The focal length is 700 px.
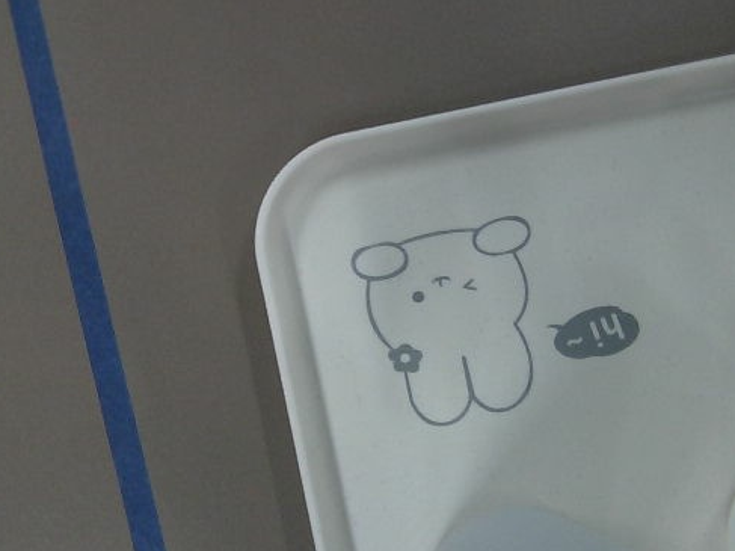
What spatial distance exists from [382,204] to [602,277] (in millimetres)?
77

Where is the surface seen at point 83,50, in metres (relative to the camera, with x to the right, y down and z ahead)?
(-0.096, -0.076, 0.234)

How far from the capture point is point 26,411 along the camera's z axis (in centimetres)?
22.8

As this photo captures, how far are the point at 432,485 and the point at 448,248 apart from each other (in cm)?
7.8

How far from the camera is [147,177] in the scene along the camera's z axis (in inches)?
9.17

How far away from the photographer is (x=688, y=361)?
0.774 ft

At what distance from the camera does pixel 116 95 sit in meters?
0.234

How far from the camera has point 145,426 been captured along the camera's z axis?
0.229 meters

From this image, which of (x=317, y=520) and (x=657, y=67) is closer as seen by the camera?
(x=317, y=520)

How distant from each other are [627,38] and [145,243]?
177 mm

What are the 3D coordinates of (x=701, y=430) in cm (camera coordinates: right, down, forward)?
(11.0, 5.1, 23.5)

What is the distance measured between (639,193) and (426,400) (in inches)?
3.90

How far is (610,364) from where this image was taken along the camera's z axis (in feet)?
0.770

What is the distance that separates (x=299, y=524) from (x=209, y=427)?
0.043 meters

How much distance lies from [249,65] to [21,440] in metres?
0.146

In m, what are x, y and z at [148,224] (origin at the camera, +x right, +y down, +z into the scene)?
(-0.073, -0.017, 0.232)

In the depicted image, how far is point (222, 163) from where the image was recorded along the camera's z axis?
23.4cm

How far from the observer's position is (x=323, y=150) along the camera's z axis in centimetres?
22.7

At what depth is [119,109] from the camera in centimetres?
23.4
